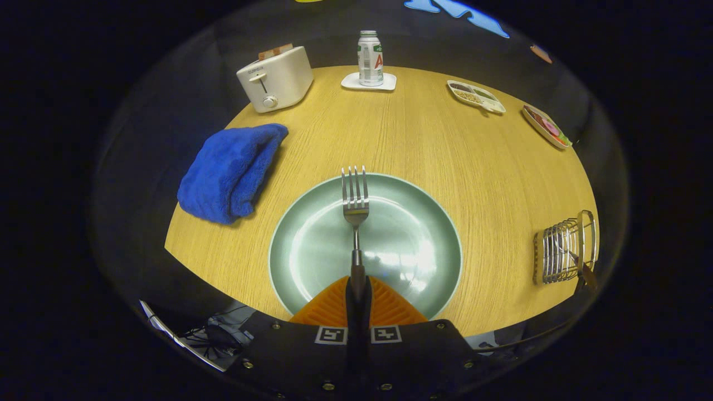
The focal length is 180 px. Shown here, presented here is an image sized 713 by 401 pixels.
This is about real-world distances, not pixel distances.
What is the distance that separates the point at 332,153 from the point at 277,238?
0.513 feet

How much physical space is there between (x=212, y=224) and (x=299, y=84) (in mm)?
356

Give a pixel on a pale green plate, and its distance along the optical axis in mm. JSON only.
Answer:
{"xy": [311, 251], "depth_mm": 181}

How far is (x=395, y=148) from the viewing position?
0.830ft

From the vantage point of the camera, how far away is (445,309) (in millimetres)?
151

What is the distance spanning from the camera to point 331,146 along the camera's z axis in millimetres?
258

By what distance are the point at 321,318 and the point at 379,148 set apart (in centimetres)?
24.7

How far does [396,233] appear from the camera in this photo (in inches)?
7.42

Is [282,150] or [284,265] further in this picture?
[282,150]

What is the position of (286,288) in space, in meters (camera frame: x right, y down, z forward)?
(-0.072, 0.090, 0.150)

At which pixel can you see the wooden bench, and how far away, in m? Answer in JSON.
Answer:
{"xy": [424, 133], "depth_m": 0.268}

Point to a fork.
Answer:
(355,208)

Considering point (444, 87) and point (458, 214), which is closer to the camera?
point (458, 214)

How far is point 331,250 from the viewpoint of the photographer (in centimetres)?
18.2

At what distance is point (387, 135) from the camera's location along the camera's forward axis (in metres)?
0.27

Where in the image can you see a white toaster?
(276, 77)

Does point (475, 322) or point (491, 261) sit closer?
point (475, 322)

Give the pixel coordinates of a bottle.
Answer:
(371,58)

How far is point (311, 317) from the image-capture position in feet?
0.26

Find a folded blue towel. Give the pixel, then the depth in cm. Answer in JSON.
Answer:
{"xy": [231, 169], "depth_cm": 17.8}

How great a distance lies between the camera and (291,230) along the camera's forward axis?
0.580 feet

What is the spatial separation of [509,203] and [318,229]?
0.27 m

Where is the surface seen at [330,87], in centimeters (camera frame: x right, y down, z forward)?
(-7.7, -35.3, 36.4)
